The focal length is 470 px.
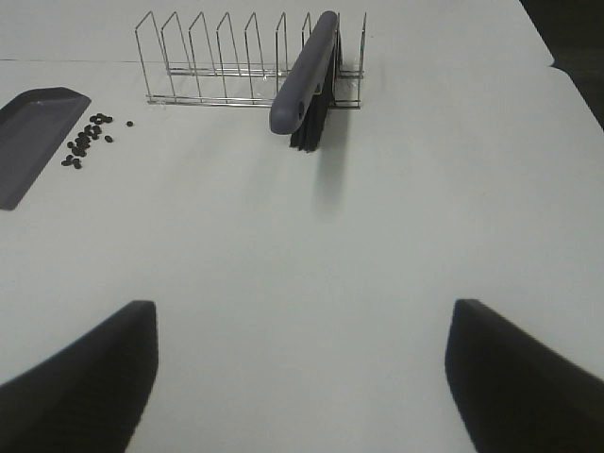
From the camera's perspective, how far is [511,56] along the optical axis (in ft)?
2.44

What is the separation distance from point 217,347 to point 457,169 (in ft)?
1.11

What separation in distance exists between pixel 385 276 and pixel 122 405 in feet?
1.19

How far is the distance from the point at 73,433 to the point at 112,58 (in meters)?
0.78

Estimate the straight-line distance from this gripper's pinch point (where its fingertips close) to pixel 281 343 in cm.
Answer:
28.4

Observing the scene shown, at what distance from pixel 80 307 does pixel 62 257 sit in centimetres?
6.9

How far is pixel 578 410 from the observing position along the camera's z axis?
72mm

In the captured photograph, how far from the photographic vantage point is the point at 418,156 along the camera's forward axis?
57.0 centimetres

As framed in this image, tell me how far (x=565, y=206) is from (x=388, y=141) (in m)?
0.21

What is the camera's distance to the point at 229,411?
354 millimetres

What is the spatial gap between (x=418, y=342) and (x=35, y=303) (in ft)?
1.10

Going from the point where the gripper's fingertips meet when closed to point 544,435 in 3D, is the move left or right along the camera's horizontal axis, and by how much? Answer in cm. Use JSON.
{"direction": "right", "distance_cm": 4.0}

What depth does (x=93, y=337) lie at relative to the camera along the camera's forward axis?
0.10m

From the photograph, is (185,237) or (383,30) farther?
(383,30)

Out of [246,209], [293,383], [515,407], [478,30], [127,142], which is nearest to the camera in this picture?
[515,407]

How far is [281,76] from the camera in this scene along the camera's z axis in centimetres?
70.8

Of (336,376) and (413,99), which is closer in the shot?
(336,376)

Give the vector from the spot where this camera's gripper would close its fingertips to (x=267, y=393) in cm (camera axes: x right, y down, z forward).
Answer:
(-2.7, 10.9, 24.3)

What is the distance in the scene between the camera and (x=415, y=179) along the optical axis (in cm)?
53.9

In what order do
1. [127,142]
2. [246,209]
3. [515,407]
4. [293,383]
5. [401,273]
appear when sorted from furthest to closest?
[127,142], [246,209], [401,273], [293,383], [515,407]

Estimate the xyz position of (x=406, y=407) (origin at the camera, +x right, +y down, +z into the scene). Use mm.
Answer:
(77, 146, 354)

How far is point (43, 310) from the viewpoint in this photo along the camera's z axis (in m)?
0.42

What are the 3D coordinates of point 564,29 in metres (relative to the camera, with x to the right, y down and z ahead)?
(1.330, -0.914, 2.415)

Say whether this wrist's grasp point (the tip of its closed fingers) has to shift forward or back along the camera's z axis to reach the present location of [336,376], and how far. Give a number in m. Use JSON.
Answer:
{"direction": "forward", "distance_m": 0.252}

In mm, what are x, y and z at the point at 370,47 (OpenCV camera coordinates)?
(111, -264, 770)

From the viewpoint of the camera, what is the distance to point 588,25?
2440mm

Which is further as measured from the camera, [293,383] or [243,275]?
[243,275]
